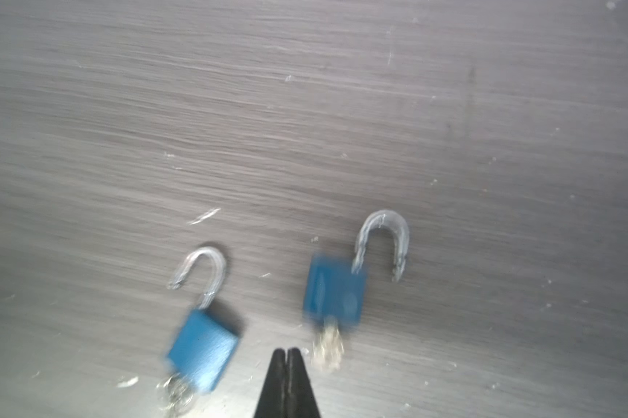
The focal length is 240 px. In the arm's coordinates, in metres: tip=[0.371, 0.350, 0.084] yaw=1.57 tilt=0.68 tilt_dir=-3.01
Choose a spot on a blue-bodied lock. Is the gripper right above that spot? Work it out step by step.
Blue-bodied lock: at (337, 276)
Spot straight below the gripper: (296, 323)
Offset right in the picture ~ 0.028 m
Offset up in the picture ~ 0.029 m
Picture right, in the arm's axes = (cos(yaw), sin(yaw)) = (cos(1.57), sin(1.57)) = (0.001, 1.000)
Picture up, in the arm's axes = (-sin(yaw), cos(yaw)) = (-1.000, 0.001)
Move = offset right * picture right + offset up * picture up = 0.028 * (0.001, 1.000) + 0.029 * (-1.000, 0.001) = (-0.029, 0.028) m
Target = tip + move = (0.371, 0.350) + (-0.029, 0.028) = (0.342, 0.378) m
Distance to move = sqrt((-0.029)**2 + 0.028**2) = 0.040 m
Lined up (within 0.02 m)? 0.040 >= 0.02, so no
